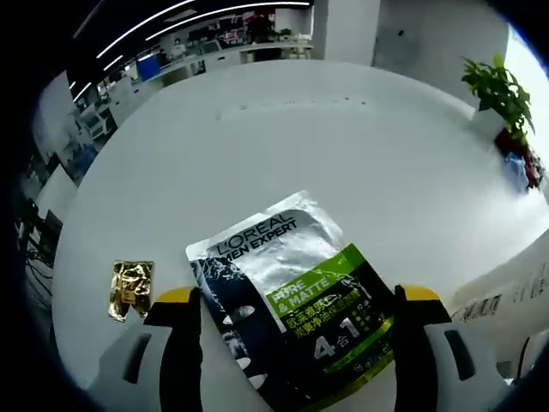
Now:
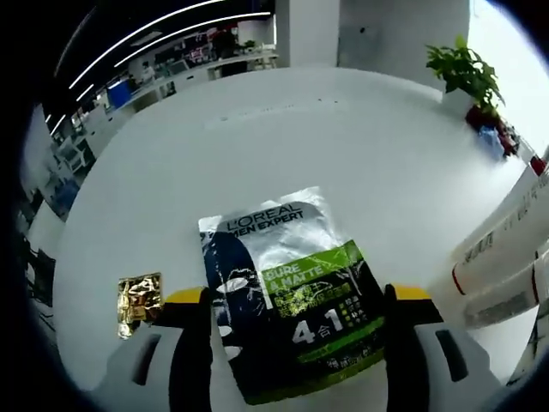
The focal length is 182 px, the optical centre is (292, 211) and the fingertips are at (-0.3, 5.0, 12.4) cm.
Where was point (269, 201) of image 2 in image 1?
[258, 214]
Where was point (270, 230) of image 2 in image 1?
[265, 248]
